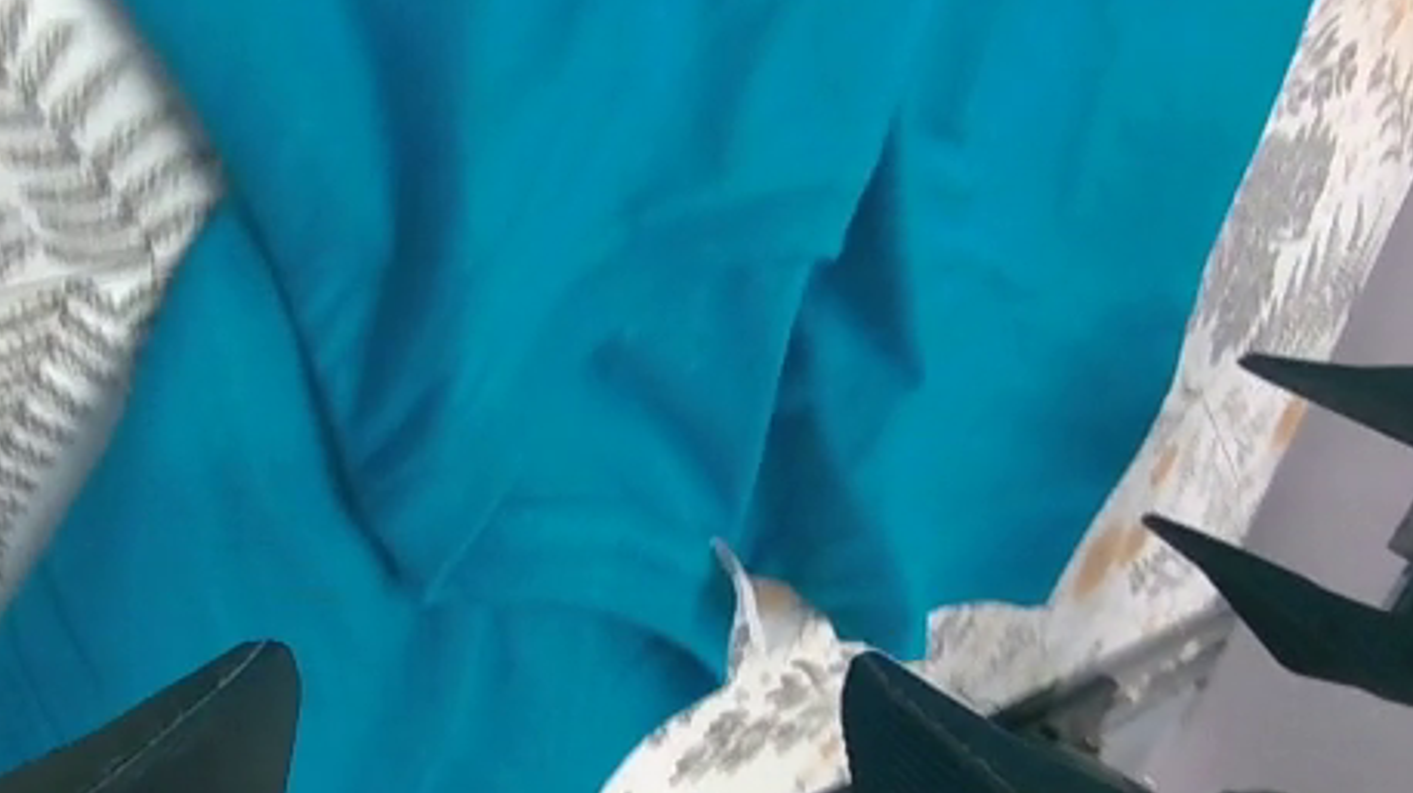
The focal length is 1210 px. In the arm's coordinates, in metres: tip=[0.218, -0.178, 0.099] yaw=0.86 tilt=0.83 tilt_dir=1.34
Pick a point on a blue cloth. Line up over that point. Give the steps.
Blue cloth: at (732, 155)
Spot straight below the gripper: (243, 468)
Error right in the picture ≈ 0.088 m
Error up in the picture ≈ 0.040 m
Picture right, in the arm's axes = (cos(yaw), sin(yaw)) = (cos(0.86), sin(0.86)) = (0.652, 0.758)
Picture up, in the arm's axes = (-sin(yaw), cos(yaw)) = (-0.758, 0.652)
Move = error right × picture right + error up × picture up = 0.088 × (0.652, 0.758) + 0.040 × (-0.758, 0.652) = (0.027, 0.093) m
New position = tip + move = (0.218, -0.178) + (0.027, 0.093) = (0.245, -0.085) m
Length of the move = √(0.027² + 0.093²) = 0.097 m
Lined up before moving (within 0.02 m)? 0.097 ≥ 0.02, so no
